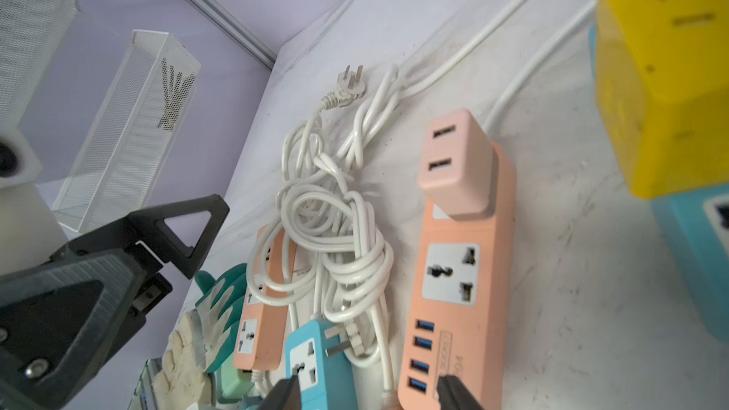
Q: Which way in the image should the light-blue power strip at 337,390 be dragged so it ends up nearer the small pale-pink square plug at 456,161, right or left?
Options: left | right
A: right
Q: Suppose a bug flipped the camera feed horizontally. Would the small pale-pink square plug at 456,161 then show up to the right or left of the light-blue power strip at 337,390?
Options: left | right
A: left
